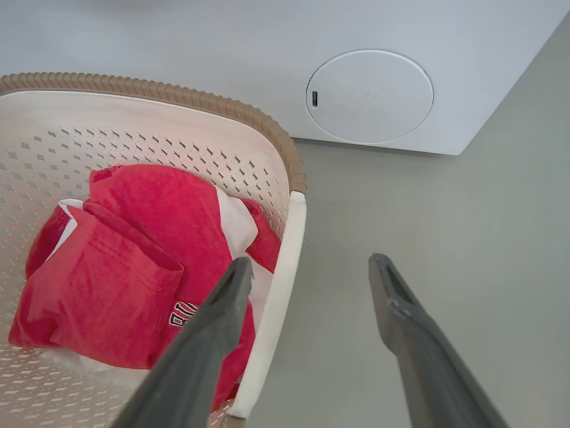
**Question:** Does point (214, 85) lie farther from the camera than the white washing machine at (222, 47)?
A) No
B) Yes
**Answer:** B) Yes

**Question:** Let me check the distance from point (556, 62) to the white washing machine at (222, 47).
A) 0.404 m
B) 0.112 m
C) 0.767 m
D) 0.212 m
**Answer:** A) 0.404 m

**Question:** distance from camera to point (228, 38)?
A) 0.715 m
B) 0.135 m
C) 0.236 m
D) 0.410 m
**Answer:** C) 0.236 m

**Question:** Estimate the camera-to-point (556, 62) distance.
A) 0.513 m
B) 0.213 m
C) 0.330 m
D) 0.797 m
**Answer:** C) 0.330 m

